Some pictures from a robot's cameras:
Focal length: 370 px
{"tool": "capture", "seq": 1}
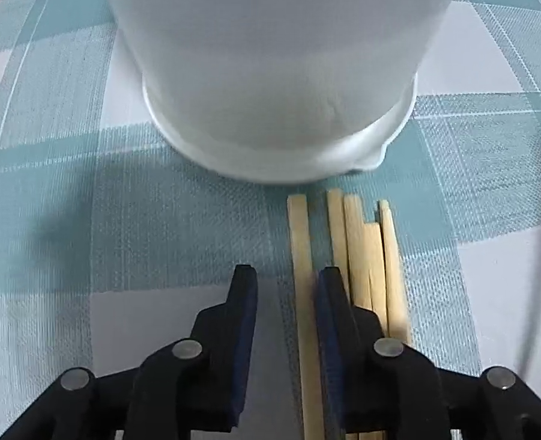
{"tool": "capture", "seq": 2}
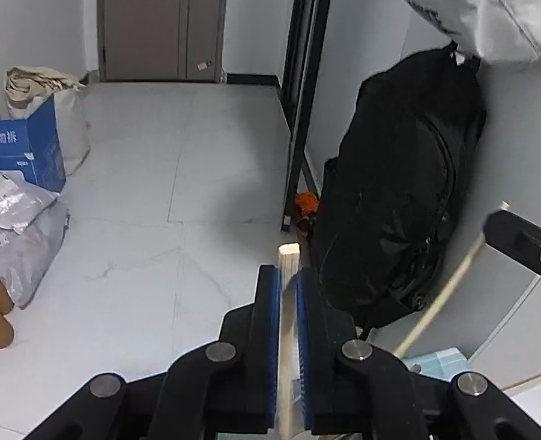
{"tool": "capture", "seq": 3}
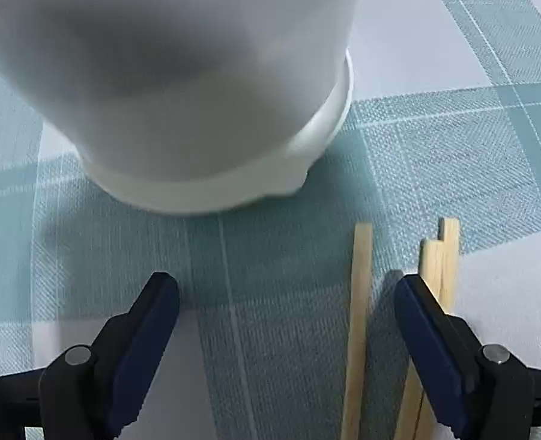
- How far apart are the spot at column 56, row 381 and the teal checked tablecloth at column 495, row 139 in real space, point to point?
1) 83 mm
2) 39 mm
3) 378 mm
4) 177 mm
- 4)
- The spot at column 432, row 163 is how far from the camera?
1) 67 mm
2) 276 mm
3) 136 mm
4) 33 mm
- 3)
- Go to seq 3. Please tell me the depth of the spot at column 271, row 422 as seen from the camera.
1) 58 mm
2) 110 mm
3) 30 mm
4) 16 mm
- 2)
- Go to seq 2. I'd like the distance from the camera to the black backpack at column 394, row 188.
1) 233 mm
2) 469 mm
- 2)
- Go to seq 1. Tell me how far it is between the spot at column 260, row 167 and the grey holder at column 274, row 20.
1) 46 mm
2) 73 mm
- 2)
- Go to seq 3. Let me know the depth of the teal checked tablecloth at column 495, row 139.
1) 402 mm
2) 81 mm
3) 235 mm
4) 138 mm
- 4)
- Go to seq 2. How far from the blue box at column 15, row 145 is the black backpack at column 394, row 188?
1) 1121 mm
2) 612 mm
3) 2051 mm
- 1)
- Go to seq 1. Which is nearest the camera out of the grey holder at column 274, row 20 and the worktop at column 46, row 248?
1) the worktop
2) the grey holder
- 2)
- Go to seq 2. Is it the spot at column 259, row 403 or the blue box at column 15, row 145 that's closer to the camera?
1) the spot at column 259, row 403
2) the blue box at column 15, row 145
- 1)
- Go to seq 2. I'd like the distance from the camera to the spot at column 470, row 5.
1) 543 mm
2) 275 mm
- 2)
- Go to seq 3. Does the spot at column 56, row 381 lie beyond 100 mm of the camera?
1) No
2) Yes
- 1)
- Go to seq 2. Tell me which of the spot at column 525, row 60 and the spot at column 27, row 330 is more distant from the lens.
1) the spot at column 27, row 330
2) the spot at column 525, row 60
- 1)
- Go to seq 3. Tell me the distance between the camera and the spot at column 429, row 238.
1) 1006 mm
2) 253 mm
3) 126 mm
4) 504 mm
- 3)
